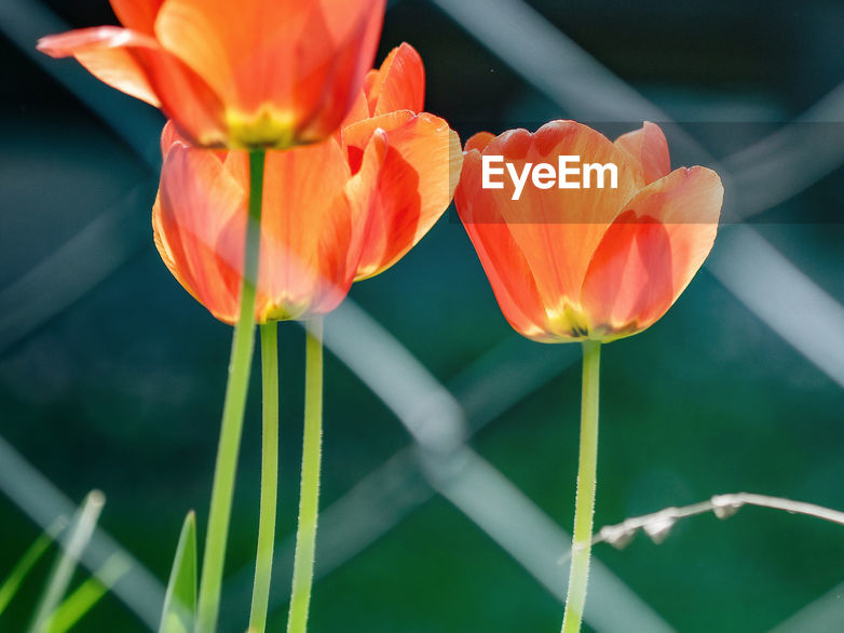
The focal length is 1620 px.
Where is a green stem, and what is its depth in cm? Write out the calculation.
Location: (583, 490)
Edges: (575, 632), (595, 341)
Size in pixels = sqrt((595 - 575)^2 + (632 - 341)^2) = 292 px
Physical size ≈ 6.8 cm
Distance = focal length * physical size / size in pixels = 1620 * 6.8 / 292 = 37.7 cm
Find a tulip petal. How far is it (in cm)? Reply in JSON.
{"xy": [250, 16], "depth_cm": 33.4}
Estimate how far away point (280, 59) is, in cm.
33.7
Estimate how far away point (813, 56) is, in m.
0.472
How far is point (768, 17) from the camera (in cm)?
47.3
